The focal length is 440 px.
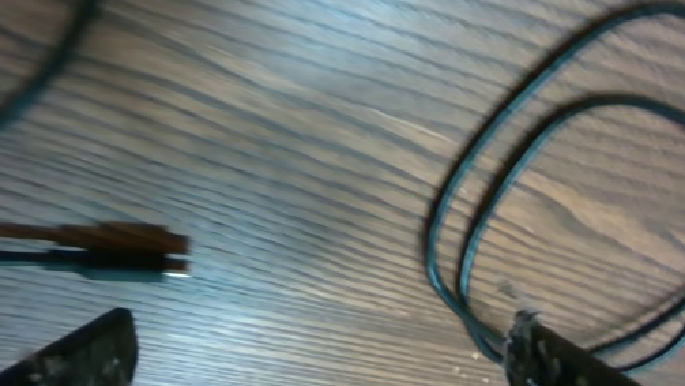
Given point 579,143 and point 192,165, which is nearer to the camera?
point 192,165

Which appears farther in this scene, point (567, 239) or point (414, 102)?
point (567, 239)

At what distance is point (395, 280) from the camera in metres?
0.171

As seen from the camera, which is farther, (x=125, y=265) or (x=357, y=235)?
(x=357, y=235)

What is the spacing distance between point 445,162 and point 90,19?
114 millimetres

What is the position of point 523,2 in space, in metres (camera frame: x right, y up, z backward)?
(0.055, 0.058, -0.135)

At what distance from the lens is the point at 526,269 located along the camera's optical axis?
18.6cm

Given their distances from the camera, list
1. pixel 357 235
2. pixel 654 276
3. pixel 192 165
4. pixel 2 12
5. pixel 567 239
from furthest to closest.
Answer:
pixel 654 276 → pixel 567 239 → pixel 357 235 → pixel 192 165 → pixel 2 12

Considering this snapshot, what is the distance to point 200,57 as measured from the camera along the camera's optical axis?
11.9cm

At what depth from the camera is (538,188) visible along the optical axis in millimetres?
168

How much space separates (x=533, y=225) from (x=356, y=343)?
0.276 ft

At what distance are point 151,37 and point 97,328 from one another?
0.243 feet

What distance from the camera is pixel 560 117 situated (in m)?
0.156

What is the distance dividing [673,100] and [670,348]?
0.471ft

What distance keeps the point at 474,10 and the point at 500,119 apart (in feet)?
0.124

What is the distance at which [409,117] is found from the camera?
0.466ft

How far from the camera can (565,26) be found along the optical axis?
0.465ft

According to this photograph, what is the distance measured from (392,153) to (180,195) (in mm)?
69

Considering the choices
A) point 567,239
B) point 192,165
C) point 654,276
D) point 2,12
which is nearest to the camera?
point 2,12

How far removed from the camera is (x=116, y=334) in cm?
8.5

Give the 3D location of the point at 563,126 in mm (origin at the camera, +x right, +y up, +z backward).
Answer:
(78, 24, -158)

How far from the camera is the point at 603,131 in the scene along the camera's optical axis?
0.164 m

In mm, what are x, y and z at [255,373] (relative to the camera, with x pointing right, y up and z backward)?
(-34, -71, -175)
